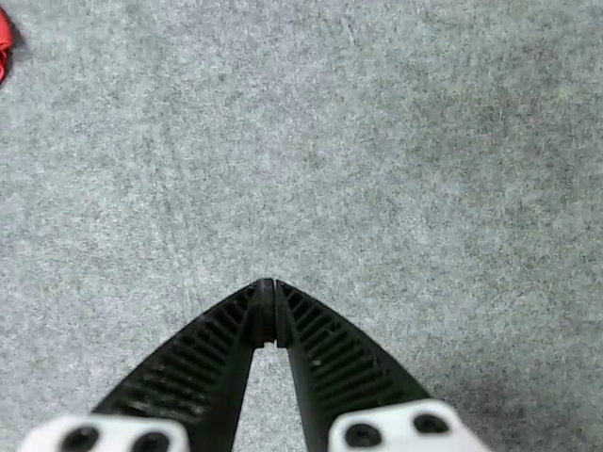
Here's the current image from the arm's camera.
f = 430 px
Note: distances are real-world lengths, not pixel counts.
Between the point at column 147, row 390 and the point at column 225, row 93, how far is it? Around 19.8 centimeters, point to point.
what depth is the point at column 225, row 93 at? Close to 25.0 centimeters.
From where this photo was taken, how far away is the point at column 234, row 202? 25.3 centimeters, roughly.
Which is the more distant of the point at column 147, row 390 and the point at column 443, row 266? That's the point at column 443, row 266.
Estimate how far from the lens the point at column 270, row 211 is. Maybe 25.1 centimeters.
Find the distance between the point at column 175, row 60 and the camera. Maybe 25.2 centimeters.
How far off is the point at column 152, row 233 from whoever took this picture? Somewhere near 26.0 centimeters.
